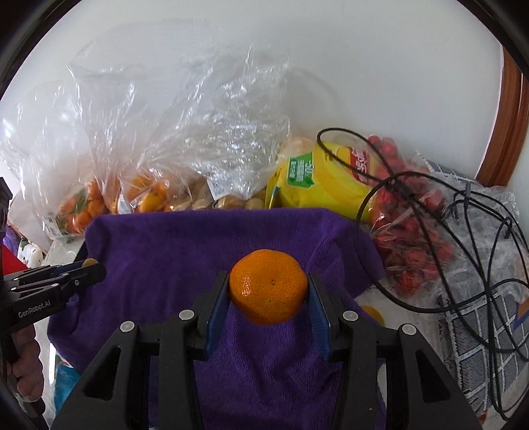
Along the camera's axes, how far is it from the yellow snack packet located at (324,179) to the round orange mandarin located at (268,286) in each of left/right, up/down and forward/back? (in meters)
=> 0.057 to the left, then 0.078 down, then 0.104 back
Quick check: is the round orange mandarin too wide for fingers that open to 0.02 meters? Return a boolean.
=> True
